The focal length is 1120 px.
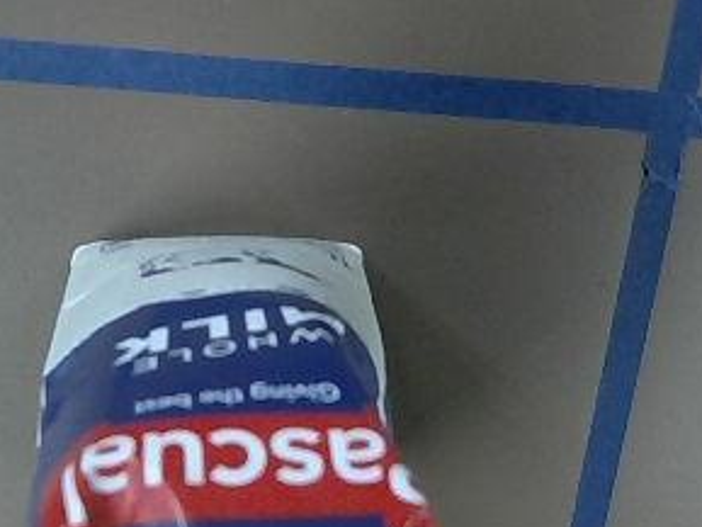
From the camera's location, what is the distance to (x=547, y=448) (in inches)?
12.39

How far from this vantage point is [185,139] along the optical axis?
0.28 metres

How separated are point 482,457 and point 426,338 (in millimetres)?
39

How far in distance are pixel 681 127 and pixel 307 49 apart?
3.79 inches

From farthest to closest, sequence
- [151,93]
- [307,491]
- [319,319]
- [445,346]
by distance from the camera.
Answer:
[445,346], [151,93], [319,319], [307,491]

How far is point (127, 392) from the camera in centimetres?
14.7

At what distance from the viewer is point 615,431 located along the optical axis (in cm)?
31.6

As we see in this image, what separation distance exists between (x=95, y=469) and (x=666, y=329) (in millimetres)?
212

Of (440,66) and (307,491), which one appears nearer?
(307,491)

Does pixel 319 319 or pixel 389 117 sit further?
pixel 389 117

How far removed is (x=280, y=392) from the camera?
143 millimetres

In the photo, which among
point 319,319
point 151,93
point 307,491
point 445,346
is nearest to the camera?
point 307,491

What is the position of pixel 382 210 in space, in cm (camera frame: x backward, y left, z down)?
(-29.2, -0.8, -1.4)

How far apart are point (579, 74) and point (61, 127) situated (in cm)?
12.9

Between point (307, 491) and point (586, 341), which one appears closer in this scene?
point (307, 491)

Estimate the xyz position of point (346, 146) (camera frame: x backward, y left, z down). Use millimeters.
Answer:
(-287, 1, -29)

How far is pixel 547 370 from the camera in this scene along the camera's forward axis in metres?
0.31

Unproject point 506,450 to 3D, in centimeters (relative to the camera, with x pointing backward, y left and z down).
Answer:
(-31.3, -4.3, 5.2)

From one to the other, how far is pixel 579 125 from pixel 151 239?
0.363ft

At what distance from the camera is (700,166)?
0.980ft

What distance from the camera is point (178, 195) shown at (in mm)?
285

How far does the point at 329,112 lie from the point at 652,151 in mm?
83

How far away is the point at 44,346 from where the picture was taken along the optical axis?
29.1 cm
